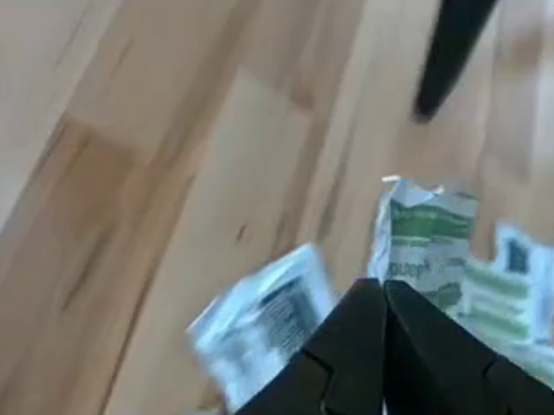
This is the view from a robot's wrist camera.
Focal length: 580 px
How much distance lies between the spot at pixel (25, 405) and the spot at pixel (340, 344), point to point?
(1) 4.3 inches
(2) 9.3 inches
(1)

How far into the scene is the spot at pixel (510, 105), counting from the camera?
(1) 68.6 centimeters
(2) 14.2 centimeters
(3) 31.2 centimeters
(3)

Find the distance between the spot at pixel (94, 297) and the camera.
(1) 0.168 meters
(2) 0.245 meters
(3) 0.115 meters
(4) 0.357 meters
(1)

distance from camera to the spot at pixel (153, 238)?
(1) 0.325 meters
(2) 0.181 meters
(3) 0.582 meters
(2)

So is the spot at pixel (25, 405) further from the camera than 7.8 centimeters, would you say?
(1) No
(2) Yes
(2)

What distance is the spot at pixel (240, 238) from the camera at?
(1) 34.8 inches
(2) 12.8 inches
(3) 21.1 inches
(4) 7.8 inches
(4)

